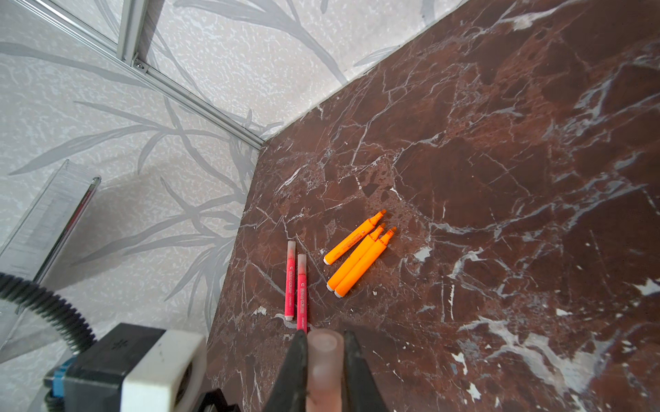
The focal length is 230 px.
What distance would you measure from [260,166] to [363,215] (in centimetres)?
46.8

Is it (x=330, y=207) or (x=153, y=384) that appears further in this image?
(x=330, y=207)

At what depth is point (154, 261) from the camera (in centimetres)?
59.1

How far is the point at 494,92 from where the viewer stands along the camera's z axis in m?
0.279

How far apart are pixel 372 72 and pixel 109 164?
639mm

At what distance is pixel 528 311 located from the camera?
0.196m

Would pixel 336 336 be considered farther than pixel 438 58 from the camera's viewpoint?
No

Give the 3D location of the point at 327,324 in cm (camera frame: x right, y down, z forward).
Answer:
(0.8, 16.0, 34.1)

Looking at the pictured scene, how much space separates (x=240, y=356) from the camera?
1.523 ft

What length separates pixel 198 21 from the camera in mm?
498

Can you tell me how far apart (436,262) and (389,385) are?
0.135 metres

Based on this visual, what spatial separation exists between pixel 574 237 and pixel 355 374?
0.235 metres

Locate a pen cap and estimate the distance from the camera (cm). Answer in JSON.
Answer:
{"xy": [323, 359], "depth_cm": 8.6}

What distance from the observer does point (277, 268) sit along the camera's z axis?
1.561 ft

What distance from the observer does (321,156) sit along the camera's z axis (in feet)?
1.645

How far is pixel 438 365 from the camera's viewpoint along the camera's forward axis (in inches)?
8.96

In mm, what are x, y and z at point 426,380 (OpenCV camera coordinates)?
(105, 161, 230)

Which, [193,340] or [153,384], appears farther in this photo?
[193,340]
